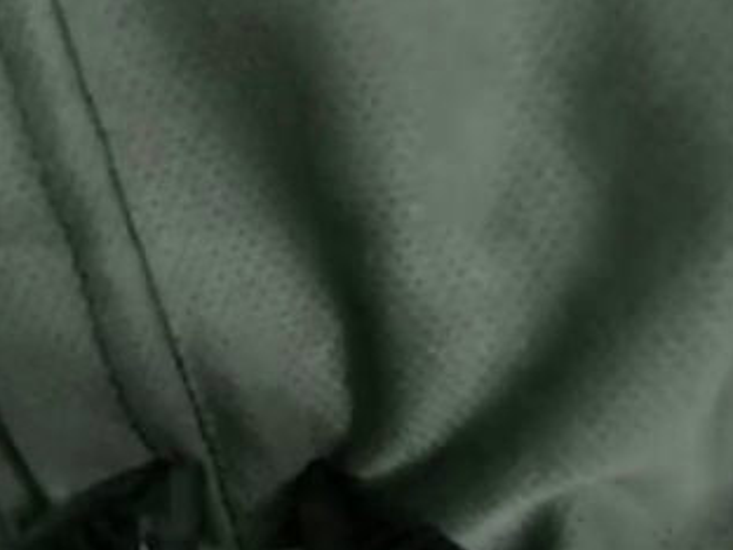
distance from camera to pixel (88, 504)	11.2 cm
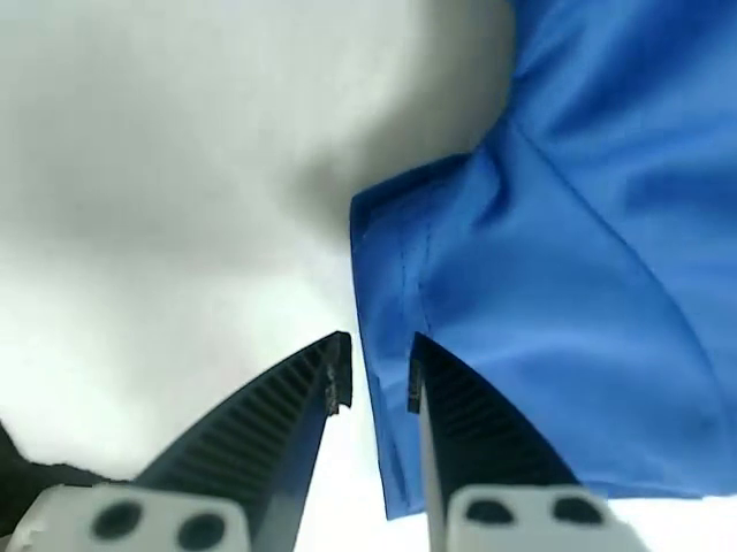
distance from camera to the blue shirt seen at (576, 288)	14.0 cm
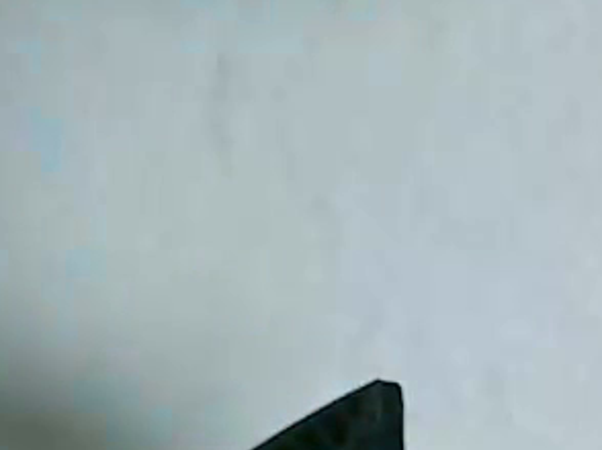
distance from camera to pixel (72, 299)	24.6 cm
